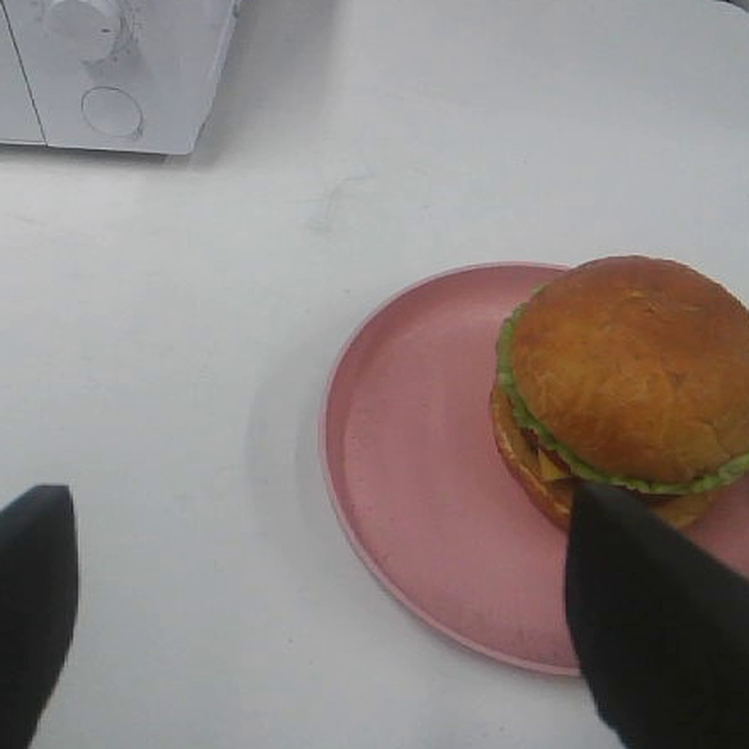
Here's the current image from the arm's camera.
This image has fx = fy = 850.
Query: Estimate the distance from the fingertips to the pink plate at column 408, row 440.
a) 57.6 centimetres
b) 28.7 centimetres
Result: b)
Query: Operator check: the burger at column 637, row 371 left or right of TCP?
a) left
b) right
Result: b)
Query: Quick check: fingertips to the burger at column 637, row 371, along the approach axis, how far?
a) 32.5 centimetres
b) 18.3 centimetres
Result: b)
